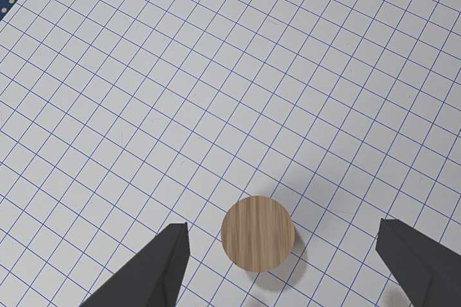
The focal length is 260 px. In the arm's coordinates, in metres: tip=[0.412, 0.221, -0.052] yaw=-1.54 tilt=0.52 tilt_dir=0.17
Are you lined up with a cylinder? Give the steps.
Cylinder: pixel (257, 234)
Where the gripper would land: (280, 226)
Gap right in the image ≈ -0.013 m
Gap up in the image ≈ -0.004 m
Image right, in the arm's axes = (cos(yaw), sin(yaw)) = (cos(-1.54), sin(-1.54)) = (0.031, -1.000)
Image up, in the arm's axes = (-sin(yaw), cos(yaw)) = (1.000, 0.031)
Move = gap right × image right + gap up × image up = -0.013 × (0.031, -1.000) + (-0.004) × (1.000, 0.031) = (-0.004, 0.013) m
Target = tip + move = (0.412, 0.221) + (-0.004, 0.013) = (0.408, 0.234) m
Length of the move = √((-0.004)² + 0.013²) = 0.014 m
Lined up (within 0.02 m)? 0.014 < 0.02, so yes
